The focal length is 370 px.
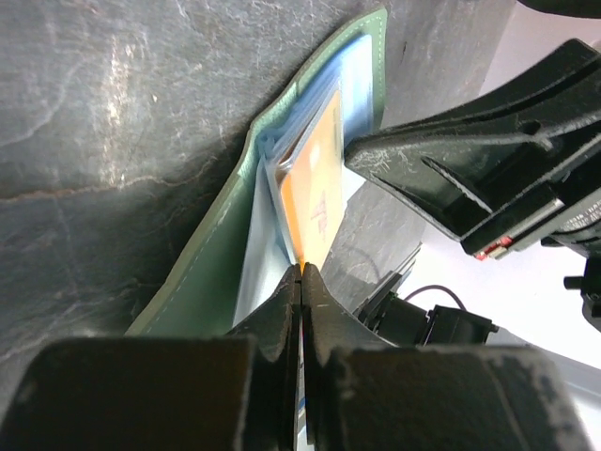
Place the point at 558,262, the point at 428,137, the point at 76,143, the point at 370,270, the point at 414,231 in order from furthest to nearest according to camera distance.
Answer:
the point at 558,262 > the point at 414,231 > the point at 370,270 > the point at 428,137 > the point at 76,143

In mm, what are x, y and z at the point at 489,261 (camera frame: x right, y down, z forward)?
(365, 70, 727)

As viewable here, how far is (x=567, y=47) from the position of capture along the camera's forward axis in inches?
6.74

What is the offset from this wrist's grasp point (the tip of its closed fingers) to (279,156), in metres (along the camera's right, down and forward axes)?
(-0.007, -0.043, -0.025)

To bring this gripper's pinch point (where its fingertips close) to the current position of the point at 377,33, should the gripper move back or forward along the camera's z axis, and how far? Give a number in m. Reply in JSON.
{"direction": "forward", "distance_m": 0.022}

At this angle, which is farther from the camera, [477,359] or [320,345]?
[320,345]

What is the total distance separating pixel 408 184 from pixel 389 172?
1.5cm

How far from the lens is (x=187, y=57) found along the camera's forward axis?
0.289 feet

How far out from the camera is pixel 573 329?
68.7 centimetres

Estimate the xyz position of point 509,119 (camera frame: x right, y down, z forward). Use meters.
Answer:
(0.092, -0.048, 0.166)

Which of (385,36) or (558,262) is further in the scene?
(558,262)

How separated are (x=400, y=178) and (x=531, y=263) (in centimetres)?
64.4

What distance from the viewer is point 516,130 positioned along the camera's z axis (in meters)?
0.160

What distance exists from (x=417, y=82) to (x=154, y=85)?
0.236 metres

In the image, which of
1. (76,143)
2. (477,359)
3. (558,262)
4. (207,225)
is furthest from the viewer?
(558,262)

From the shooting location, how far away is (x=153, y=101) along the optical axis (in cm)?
8.5

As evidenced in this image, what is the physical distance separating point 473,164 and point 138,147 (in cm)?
15.2

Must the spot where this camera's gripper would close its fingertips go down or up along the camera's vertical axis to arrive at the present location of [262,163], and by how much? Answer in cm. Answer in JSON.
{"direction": "up", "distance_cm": 4.1}

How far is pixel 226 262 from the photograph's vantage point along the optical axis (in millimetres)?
131

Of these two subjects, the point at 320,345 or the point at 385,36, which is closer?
the point at 320,345

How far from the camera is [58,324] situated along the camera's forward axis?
8.5cm

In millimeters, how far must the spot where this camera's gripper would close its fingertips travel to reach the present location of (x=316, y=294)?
37

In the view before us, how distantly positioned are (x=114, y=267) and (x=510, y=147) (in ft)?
0.568

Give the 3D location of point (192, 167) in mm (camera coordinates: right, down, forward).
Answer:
(-32, -17, 104)

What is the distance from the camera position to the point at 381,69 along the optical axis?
0.194 meters

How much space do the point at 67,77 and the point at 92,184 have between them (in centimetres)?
2.2

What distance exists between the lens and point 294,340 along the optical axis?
7.9 cm
